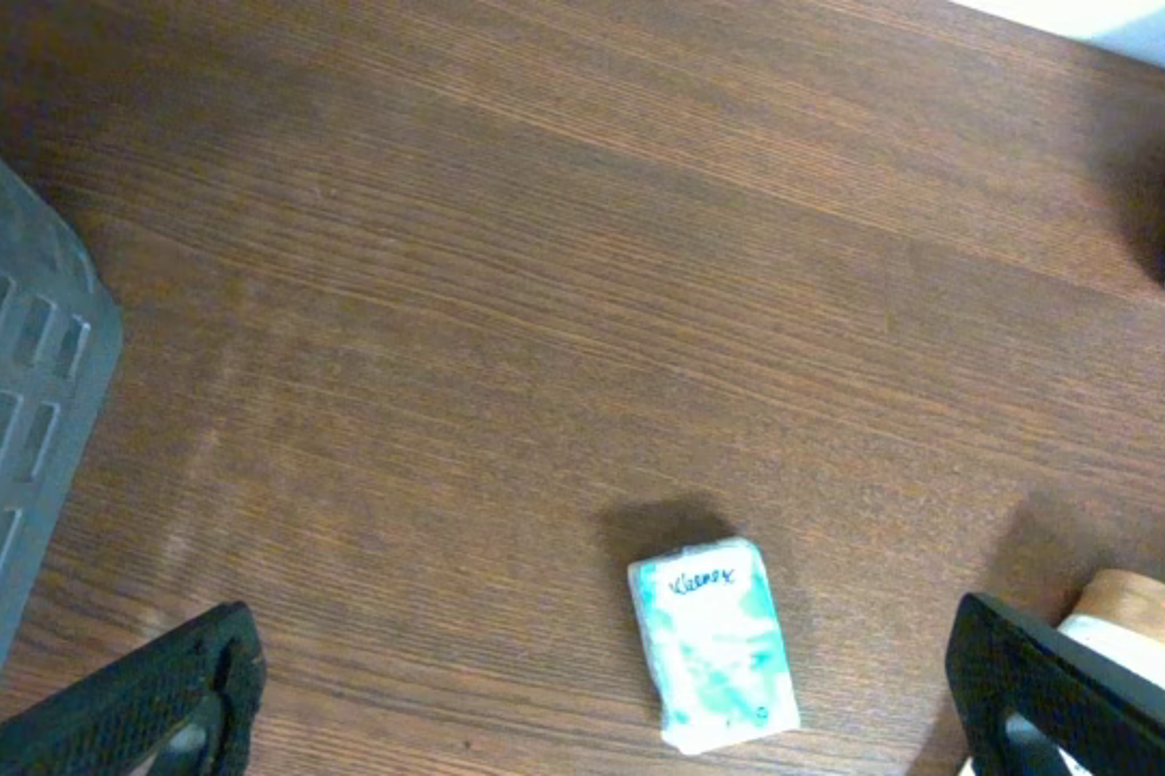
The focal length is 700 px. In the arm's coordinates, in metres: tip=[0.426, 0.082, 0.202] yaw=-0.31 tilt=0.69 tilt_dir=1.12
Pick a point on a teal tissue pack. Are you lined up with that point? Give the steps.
Teal tissue pack: pixel (702, 591)
Spot straight below the gripper: (551, 577)
Error right in the image ≈ 0.060 m
Error up in the image ≈ -0.004 m
Image right, in the arm's axes = (cos(yaw), sin(yaw)) = (cos(-0.31), sin(-0.31)) = (0.952, -0.305)
Image up, in the arm's axes = (-sin(yaw), cos(yaw)) = (0.305, 0.952)
Move = error right × image right + error up × image up = 0.060 × (0.952, -0.305) + (-0.004) × (0.305, 0.952) = (0.056, -0.022) m
New position = tip + move = (0.426, 0.082) + (0.056, -0.022) = (0.482, 0.060) m
Distance to move = √(0.056² + (-0.022)²) = 0.060 m
Lined up (within 0.02 m)? 0.060 ≥ 0.02, so no
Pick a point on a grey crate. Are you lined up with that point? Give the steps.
Grey crate: pixel (20, 333)
Spot straight below the gripper: (551, 577)
Error right in the image ≈ -0.171 m
Error up in the image ≈ 0.075 m
Image right, in the arm's axes = (cos(yaw), sin(yaw)) = (cos(-0.31), sin(-0.31)) = (0.952, -0.305)
Image up, in the arm's axes = (-sin(yaw), cos(yaw)) = (0.305, 0.952)
Move = error right × image right + error up × image up = -0.171 × (0.952, -0.305) + 0.075 × (0.305, 0.952) = (-0.140, 0.124) m
New position = tip + move = (0.426, 0.082) + (-0.140, 0.124) = (0.286, 0.206) m
Distance to move = √((-0.140)² + 0.124²) = 0.187 m
Lined up (within 0.02 m)? 0.187 ≥ 0.02, so no
